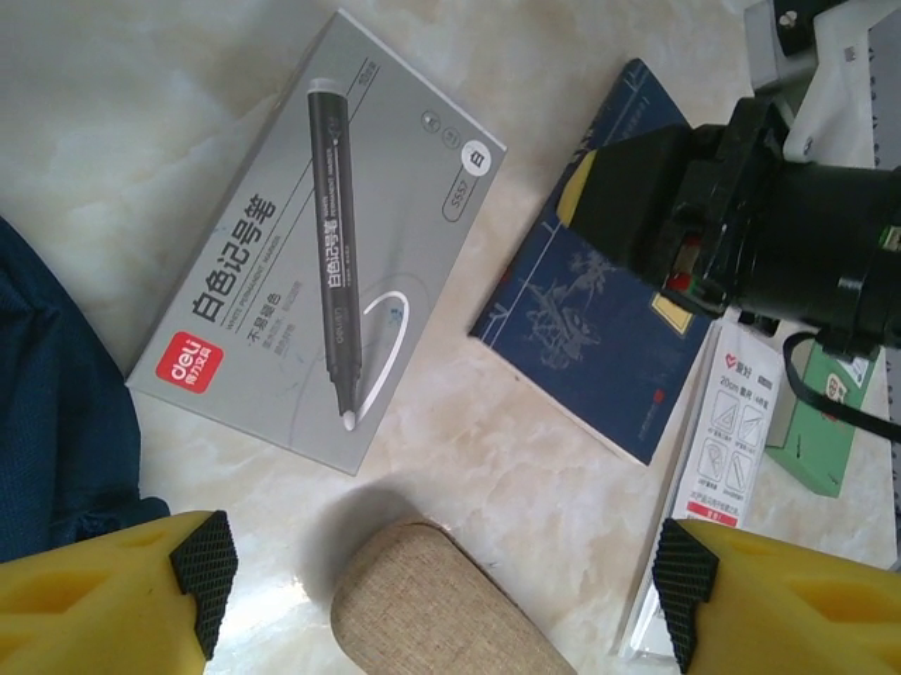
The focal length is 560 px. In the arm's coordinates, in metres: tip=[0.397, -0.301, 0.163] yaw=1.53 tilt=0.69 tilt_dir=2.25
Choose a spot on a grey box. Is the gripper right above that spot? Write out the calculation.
Grey box: pixel (232, 355)
Where the gripper would land: (271, 435)
Gap right in the picture ≈ -0.013 m
Gap up in the picture ≈ 0.028 m
Picture right, in the arm's axes = (cos(yaw), sin(yaw)) = (cos(1.53), sin(1.53)) = (0.041, 0.999)
Picture up, in the arm's axes = (-sin(yaw), cos(yaw)) = (-0.999, 0.041)
Move = gap right · picture right + gap up · picture up = -0.013 · (0.041, 0.999) + 0.028 · (-0.999, 0.041) = (-0.029, -0.012) m
Goal = tip + move = (0.397, -0.301) + (-0.029, -0.012) = (0.368, -0.313) m
Length of the move = √((-0.029)² + (-0.012)²) = 0.031 m
Lined up (within 0.02 m)? 0.031 ≥ 0.02, so no
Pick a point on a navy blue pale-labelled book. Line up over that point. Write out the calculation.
Navy blue pale-labelled book: pixel (570, 319)
Where the gripper would land: (271, 435)
Gap right in the picture ≈ 0.157 m
Gap up in the picture ≈ 0.042 m
Picture right, in the arm's axes = (cos(yaw), sin(yaw)) = (cos(1.53), sin(1.53)) = (0.041, 0.999)
Picture up, in the arm's axes = (-sin(yaw), cos(yaw)) = (-0.999, 0.041)
Move = gap right · picture right + gap up · picture up = 0.157 · (0.041, 0.999) + 0.042 · (-0.999, 0.041) = (-0.036, 0.159) m
Goal = tip + move = (0.397, -0.301) + (-0.036, 0.159) = (0.361, -0.142) m
Length of the move = √((-0.036)² + 0.159²) = 0.163 m
Lined up to begin with (within 0.02 m)? 0.163 ≥ 0.02, so no
